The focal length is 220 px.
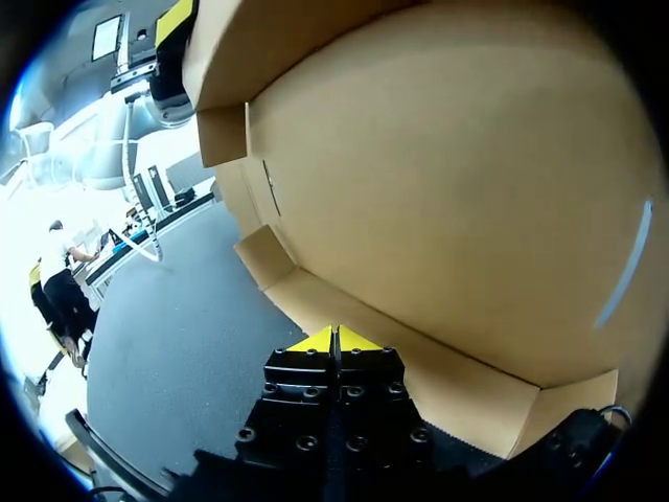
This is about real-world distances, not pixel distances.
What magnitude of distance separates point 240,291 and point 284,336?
7.1 centimetres

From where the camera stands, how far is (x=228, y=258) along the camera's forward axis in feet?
0.756

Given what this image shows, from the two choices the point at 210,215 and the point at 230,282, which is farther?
the point at 210,215

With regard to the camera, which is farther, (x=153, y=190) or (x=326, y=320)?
(x=153, y=190)

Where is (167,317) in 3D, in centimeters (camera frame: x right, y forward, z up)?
(-16.0, 15.6, -6.3)

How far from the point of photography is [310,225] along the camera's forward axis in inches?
5.10

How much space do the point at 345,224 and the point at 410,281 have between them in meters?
0.041

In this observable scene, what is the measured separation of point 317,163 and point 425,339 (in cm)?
10.2

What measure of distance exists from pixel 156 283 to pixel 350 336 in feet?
0.931

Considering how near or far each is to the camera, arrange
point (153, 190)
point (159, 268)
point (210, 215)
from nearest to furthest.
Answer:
point (159, 268) → point (210, 215) → point (153, 190)

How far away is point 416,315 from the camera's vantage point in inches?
3.91

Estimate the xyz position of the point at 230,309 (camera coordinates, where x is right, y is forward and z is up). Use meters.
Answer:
(-0.083, 0.153, -0.045)

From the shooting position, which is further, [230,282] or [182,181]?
[182,181]

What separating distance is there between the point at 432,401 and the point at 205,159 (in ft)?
0.632

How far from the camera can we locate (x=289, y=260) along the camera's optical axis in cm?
17.1

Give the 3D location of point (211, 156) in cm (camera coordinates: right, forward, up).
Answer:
(-9.0, 13.0, 6.9)

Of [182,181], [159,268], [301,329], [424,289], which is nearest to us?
[424,289]

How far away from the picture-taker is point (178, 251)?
0.306m

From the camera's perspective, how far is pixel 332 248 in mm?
125

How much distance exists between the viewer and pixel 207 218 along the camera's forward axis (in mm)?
442

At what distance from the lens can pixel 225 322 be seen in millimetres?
140

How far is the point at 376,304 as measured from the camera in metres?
0.119

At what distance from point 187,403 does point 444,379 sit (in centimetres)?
13.8
